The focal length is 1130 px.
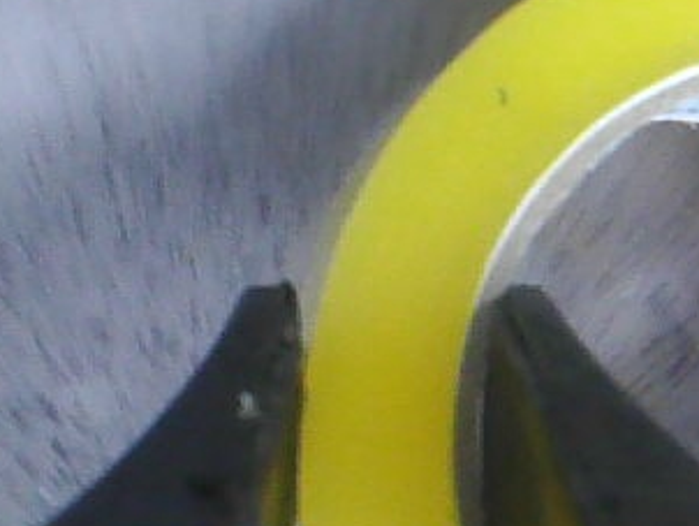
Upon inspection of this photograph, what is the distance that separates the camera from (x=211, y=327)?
0.754ft

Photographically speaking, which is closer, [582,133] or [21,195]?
[582,133]

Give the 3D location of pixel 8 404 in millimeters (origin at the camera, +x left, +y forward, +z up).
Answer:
(64, 224, -26)

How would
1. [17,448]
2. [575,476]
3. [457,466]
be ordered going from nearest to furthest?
[575,476], [457,466], [17,448]

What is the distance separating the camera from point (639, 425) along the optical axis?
9.2cm

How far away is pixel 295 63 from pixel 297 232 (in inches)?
1.39

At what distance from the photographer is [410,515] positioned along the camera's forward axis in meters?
0.11

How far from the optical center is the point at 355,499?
112 mm

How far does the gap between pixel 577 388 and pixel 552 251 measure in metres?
0.14

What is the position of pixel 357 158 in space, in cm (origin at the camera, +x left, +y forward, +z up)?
(-0.2, 23.3, 2.1)

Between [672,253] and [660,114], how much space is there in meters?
0.13

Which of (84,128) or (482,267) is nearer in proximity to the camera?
(482,267)

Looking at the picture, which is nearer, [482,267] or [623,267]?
[482,267]

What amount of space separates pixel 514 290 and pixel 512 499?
2.3 cm

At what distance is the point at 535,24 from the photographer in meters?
0.12

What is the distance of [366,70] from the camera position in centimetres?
23.7

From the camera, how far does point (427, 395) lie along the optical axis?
4.45 inches

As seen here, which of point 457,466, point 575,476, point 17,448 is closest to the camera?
point 575,476

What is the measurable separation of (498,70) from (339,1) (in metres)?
0.13

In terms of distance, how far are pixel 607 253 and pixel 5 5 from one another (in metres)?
0.13

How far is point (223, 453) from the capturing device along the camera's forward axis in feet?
0.28

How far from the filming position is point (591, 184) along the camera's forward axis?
0.791 feet

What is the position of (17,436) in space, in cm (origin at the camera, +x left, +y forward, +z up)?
(6.2, 22.4, -3.2)
